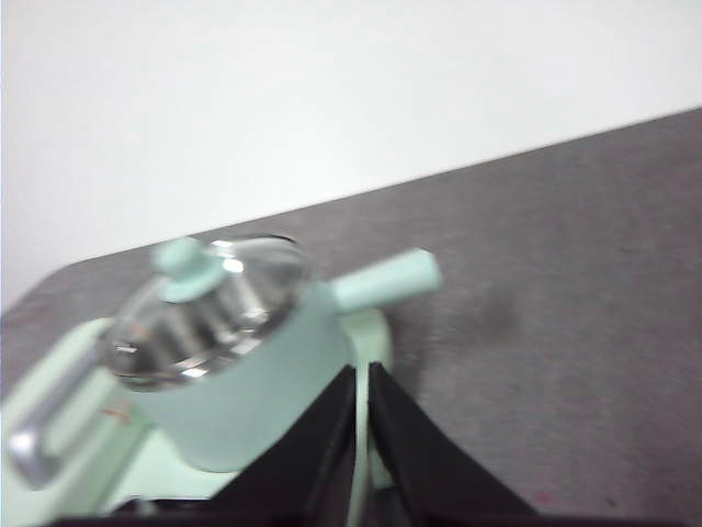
Question: what is distance of the curved chrome handle seen at <33, 461> to the camera
Answer: 12.8 inches.

Question: Could you work out how far sideways the hand must move to line up with the curved chrome handle seen at <33, 461>?
Answer: Left: 8.5 inches.

Question: I'd like to know the vertical offset, gripper frame, from my fingers' line to the curved chrome handle seen at <33, 461>.
Answer: Down: 6.6 inches.

